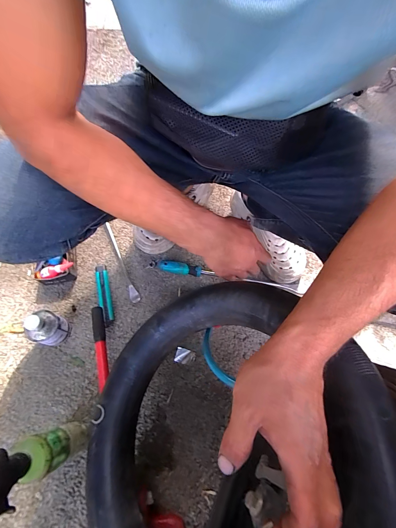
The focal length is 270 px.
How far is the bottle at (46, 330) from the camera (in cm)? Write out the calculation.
Opposite edges: (23, 328), (70, 328)
True size across the view ~ 10.1 cm
Apparent size = 70 - 23 = 47 px
Depth = focal length * true size / apparent size = 270 * 10.1 / 47 = 58.0 cm
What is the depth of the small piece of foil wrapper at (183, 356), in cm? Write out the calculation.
Opposite edges: (175, 354), (194, 359)
True size across the view ~ 4.6 cm
Apparent size = sqrt((194 - 175)**2 + (359 - 354)**2) = 20 px
Depth = focal length * true size / apparent size = 270 * 4.6 / 20 = 62.1 cm
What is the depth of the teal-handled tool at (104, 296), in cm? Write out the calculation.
Opposite edges: (100, 265), (108, 326)
True size across the view ~ 15.0 cm
Apparent size = sqrt((108 - 100)**2 + (326 - 265)**2) = 62 px
Depth = focal length * true size / apparent size = 270 * 15.0 / 62 = 65.3 cm
